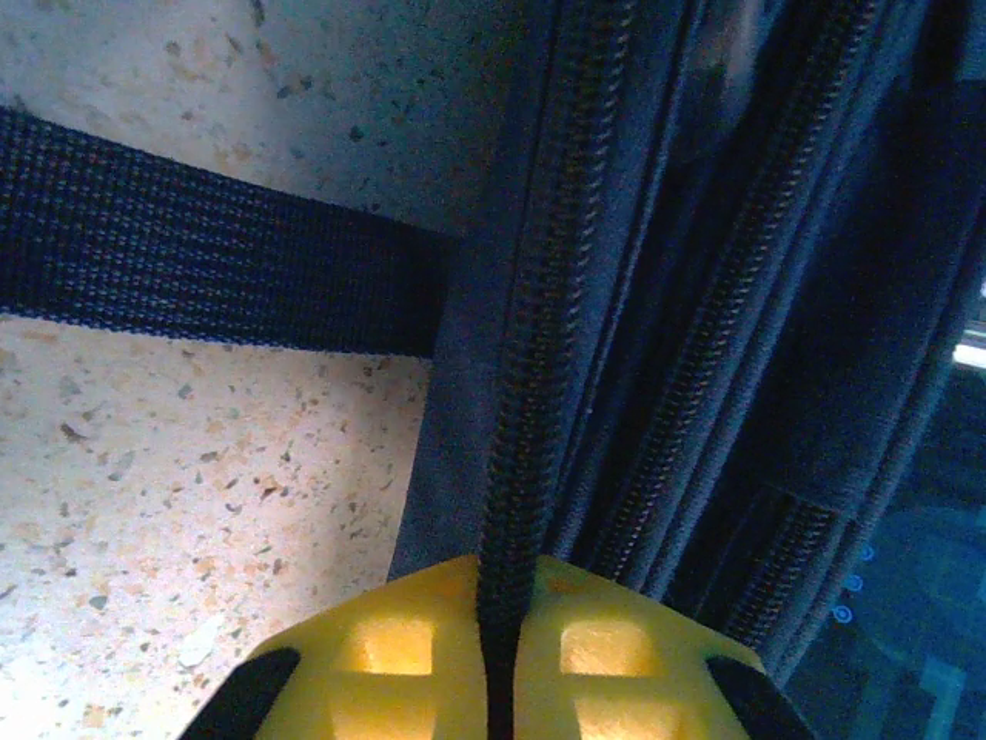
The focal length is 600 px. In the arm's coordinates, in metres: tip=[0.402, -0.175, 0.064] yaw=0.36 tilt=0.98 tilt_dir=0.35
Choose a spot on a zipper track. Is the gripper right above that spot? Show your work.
Zipper track: at (593, 50)
Spot straight below the gripper: (285, 473)
Gap right in the image ≈ 0.009 m
Gap up in the image ≈ 0.075 m
Image right, in the arm's axes = (cos(yaw), sin(yaw)) = (cos(0.36), sin(0.36)) = (0.936, 0.352)
Image up, in the arm's axes = (-sin(yaw), cos(yaw)) = (-0.352, 0.936)
Move = gap right × image right + gap up × image up = 0.009 × (0.936, 0.352) + 0.075 × (-0.352, 0.936) = (-0.018, 0.073) m
New position = tip + move = (0.402, -0.175) + (-0.018, 0.073) = (0.384, -0.102) m
Length of the move = √((-0.018)² + 0.073²) = 0.075 m
Lined up (within 0.02 m)? 0.075 ≥ 0.02, so no
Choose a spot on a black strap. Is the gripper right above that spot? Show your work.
Black strap: at (125, 239)
Spot straight below the gripper: (285, 473)
Gap right in the image ≈ -0.018 m
Gap up in the image ≈ 0.053 m
Image right, in the arm's axes = (cos(yaw), sin(yaw)) = (cos(0.36), sin(0.36)) = (0.936, 0.352)
Image up, in the arm's axes = (-sin(yaw), cos(yaw)) = (-0.352, 0.936)
Move = gap right × image right + gap up × image up = -0.018 × (0.936, 0.352) + 0.053 × (-0.352, 0.936) = (-0.036, 0.043) m
New position = tip + move = (0.402, -0.175) + (-0.036, 0.043) = (0.366, -0.132) m
Length of the move = √((-0.036)² + 0.043²) = 0.056 m
Lined up (within 0.02 m)? 0.056 ≥ 0.02, so no
